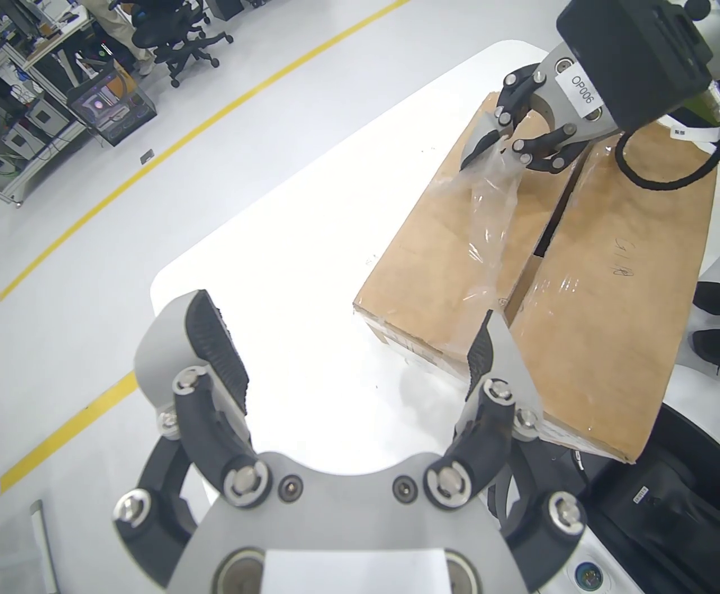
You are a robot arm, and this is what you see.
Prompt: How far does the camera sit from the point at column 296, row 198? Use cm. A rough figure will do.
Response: 54 cm

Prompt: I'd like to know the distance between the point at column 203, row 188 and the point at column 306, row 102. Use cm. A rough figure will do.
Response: 85 cm

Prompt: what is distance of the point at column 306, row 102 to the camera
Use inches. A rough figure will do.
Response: 66 in

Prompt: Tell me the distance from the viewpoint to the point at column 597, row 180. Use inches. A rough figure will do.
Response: 9 in

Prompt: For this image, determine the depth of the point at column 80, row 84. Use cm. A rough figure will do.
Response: 190 cm

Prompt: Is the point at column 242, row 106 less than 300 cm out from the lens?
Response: yes

